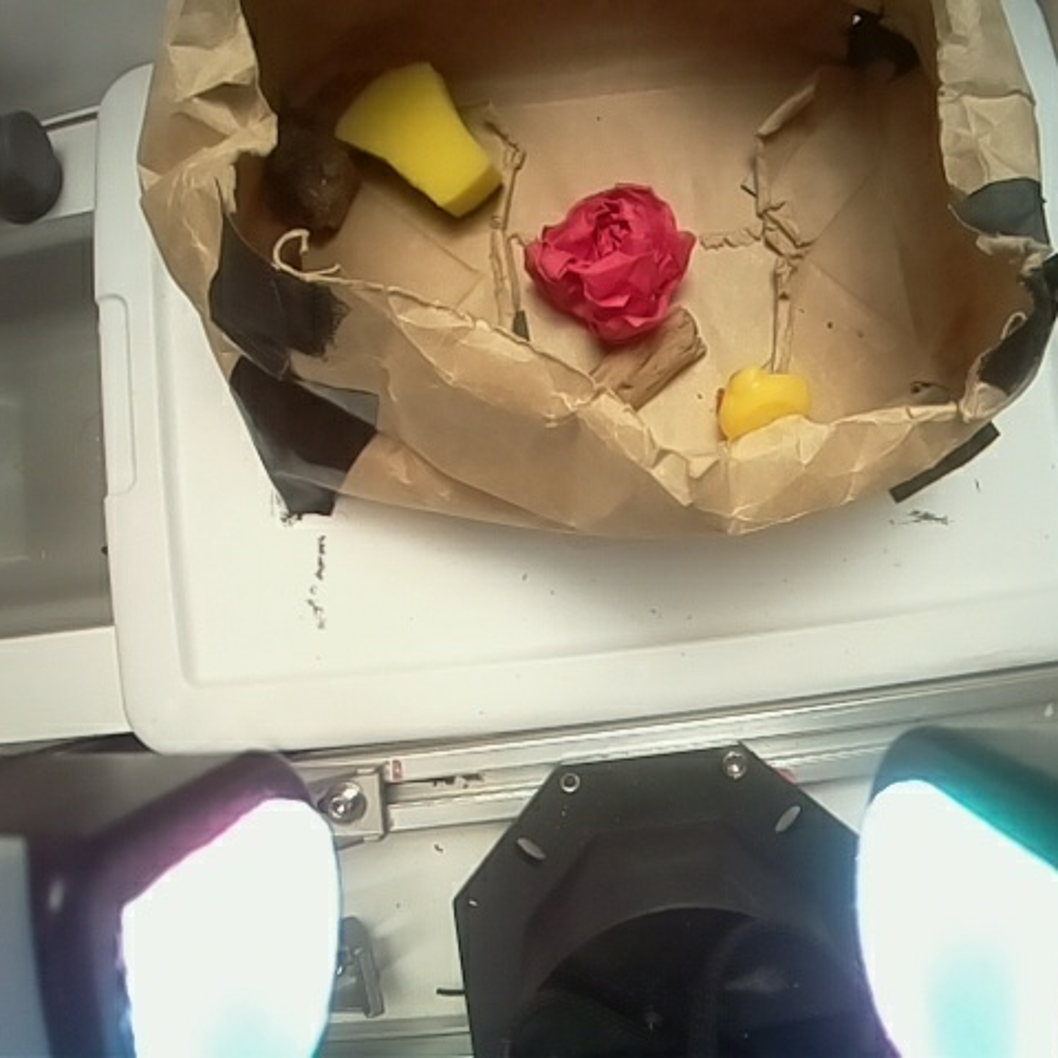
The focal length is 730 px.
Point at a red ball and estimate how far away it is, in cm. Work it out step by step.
Location: (613, 258)
Opposite edges: (565, 314), (671, 208)
Size in pixels = sqrt((671 - 565)^2 + (314 - 208)^2) = 150 px
Actual size ≈ 5.3 cm
Depth = focal length * actual size / size in pixels = 730 * 5.3 / 150 = 25.8 cm
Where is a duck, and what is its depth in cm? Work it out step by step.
Location: (759, 400)
Opposite edges: (716, 414), (802, 380)
Size in pixels = sqrt((802 - 716)^2 + (414 - 380)^2) = 92 px
Actual size ≈ 3.3 cm
Depth = focal length * actual size / size in pixels = 730 * 3.3 / 92 = 26.2 cm
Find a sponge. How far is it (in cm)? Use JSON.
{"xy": [415, 135], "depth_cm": 26.3}
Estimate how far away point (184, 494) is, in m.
0.281
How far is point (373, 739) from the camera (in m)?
0.277
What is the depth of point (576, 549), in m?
0.283
